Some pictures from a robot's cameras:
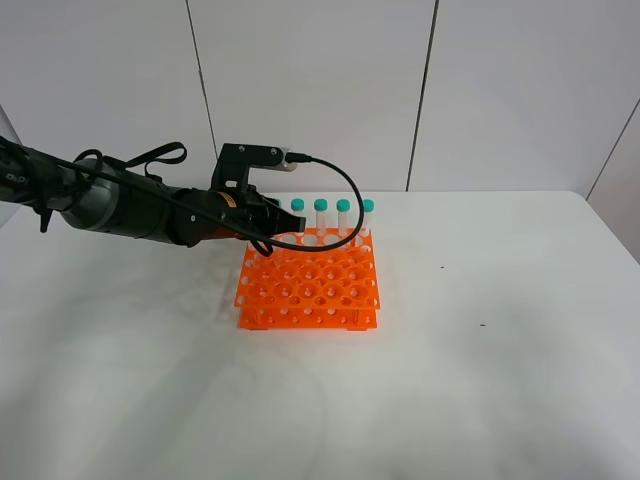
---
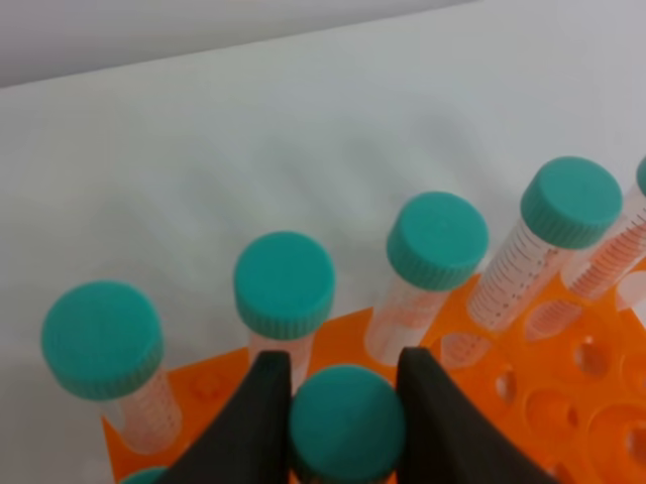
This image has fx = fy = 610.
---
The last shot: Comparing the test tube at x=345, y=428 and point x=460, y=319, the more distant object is point x=460, y=319.
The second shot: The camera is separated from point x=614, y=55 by 37.1cm.
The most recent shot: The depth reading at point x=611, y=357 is 20.6cm.
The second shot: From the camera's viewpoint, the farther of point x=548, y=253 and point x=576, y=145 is point x=576, y=145.
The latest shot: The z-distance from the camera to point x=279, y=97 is 32.6cm.
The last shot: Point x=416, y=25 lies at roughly 36.4cm from the camera.
